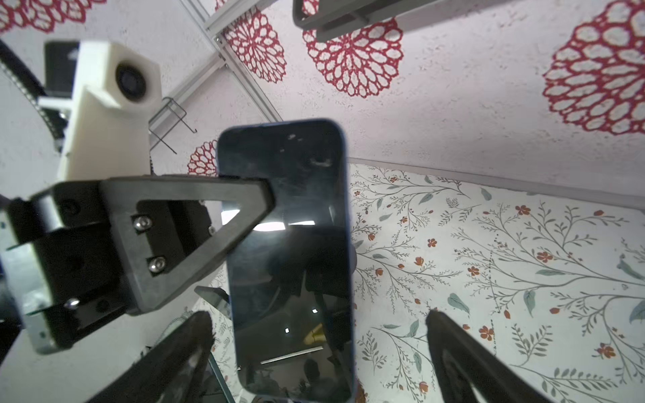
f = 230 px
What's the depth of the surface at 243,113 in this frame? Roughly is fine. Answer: Somewhere near 28 inches.
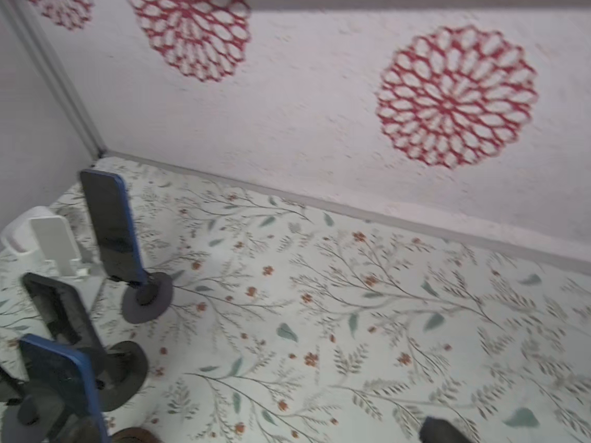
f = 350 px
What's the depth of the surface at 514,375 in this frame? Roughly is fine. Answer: Somewhere near 16 inches.
